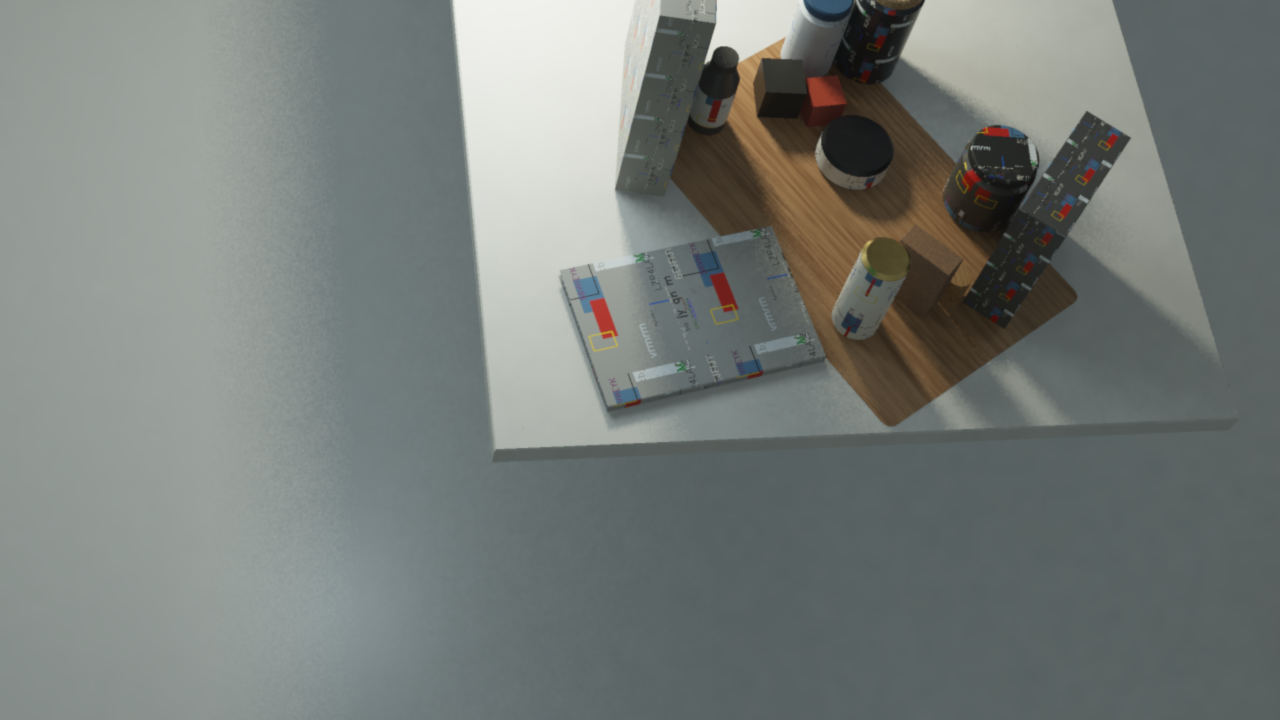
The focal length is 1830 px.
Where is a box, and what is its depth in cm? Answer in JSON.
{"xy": [1046, 218], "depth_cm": 186.3}
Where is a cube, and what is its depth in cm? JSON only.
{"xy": [779, 88], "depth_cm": 207.3}
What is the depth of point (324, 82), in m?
2.963
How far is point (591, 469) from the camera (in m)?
2.708
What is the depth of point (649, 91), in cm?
187.1
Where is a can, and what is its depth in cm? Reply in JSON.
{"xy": [871, 288], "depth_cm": 189.1}
